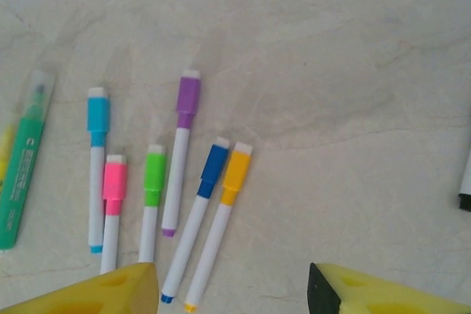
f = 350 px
<question>A speaker who always confuses left and right asks for 'the right one' of the cyan-capped pen located at (x=97, y=176) and the purple-capped pen located at (x=177, y=159) in this picture. Which do they actually want, the purple-capped pen located at (x=177, y=159) or the cyan-capped pen located at (x=97, y=176)?</question>
<answer>The cyan-capped pen</answer>
<question>Sweeping the cyan-capped pen located at (x=97, y=176) farther from the blue-capped pen located at (x=198, y=220): fingers go on which side of the cyan-capped pen located at (x=97, y=176), left or right, in the camera view?</question>
<answer>Right</answer>
